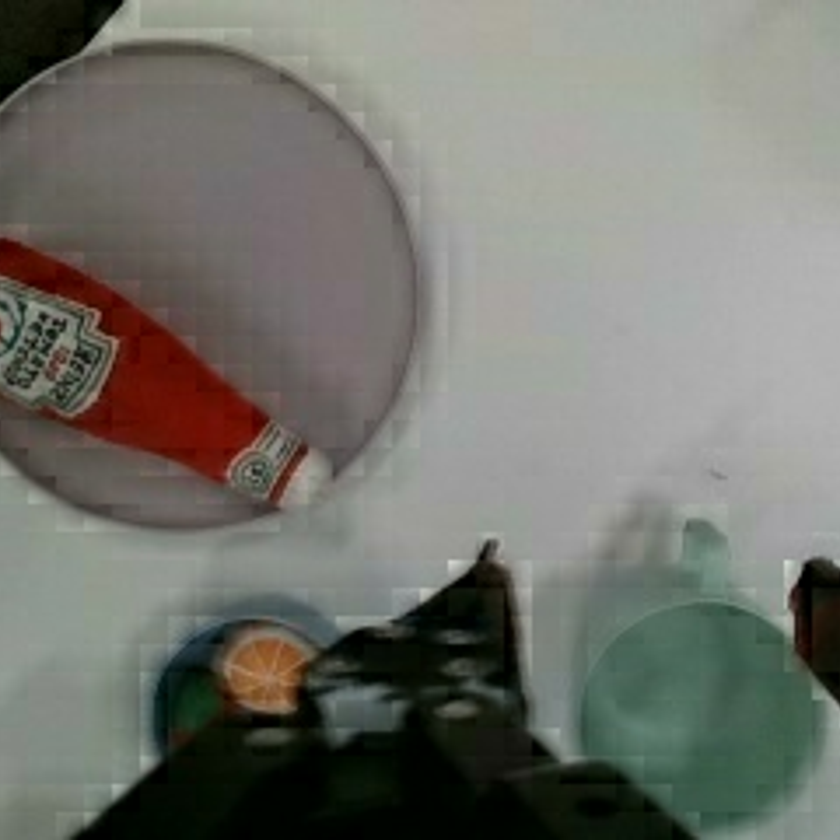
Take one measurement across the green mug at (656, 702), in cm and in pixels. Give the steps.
Real size ~ 12.2 cm
Endpoints: (581, 749), (778, 628)
Apparent size = sqrt((778 - 581)**2 + (749 - 628)**2) = 231 px
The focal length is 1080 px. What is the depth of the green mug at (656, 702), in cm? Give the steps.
Distance = focal length * real size / apparent size = 1080 * 12.2 / 231 = 57.0 cm
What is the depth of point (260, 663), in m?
0.56
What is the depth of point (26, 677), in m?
0.56
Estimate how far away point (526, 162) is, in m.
0.58
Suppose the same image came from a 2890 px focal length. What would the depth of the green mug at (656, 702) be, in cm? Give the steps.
Distance = focal length * real size / apparent size = 2890 * 12.2 / 231 = 152.6 cm
